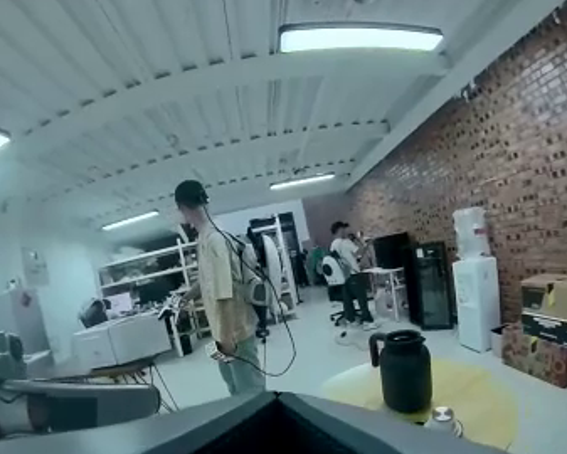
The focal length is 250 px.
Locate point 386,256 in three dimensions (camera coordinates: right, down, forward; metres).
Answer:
(1.478, 0.392, 3.501)

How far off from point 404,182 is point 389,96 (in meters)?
1.172

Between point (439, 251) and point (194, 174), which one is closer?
point (439, 251)

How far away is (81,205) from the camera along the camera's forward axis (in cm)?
379.3

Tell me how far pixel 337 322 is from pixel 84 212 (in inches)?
191.14

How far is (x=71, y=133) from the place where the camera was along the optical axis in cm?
197.7

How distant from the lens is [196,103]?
254.4 cm

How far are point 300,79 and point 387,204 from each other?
94.79 inches

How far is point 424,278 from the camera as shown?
2.723 metres

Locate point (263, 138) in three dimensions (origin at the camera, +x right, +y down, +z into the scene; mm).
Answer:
(-286, -1276, 3662)

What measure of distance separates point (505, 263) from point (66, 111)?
425.6cm

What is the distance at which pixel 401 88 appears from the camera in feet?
9.411

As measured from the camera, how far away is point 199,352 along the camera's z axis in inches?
140.31

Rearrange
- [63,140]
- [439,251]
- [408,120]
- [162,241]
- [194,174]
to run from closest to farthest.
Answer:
[63,140], [439,251], [408,120], [194,174], [162,241]

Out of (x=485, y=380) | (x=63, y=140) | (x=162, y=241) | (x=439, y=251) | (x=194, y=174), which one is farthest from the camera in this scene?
(x=162, y=241)

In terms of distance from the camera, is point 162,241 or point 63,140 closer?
point 63,140

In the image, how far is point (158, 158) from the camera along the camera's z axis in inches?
134.58

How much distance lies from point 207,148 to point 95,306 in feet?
8.737

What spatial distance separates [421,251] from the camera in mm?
2766

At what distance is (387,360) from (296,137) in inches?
141.99

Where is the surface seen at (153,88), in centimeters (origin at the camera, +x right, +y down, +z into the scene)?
(-111.0, -125.2, 202.9)

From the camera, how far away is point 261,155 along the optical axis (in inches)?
163.48

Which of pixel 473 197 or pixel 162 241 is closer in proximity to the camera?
pixel 473 197
